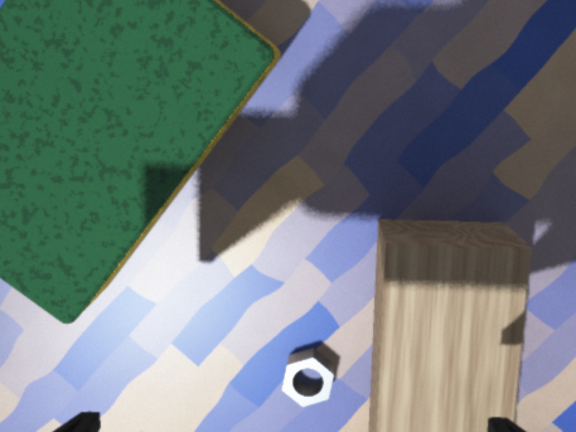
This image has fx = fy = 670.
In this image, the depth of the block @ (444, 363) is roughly eight inches.
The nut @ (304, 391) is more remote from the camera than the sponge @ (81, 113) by two inches.
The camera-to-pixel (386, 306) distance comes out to eight inches.
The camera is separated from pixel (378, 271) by eight inches.
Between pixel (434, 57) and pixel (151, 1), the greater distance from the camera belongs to pixel (434, 57).
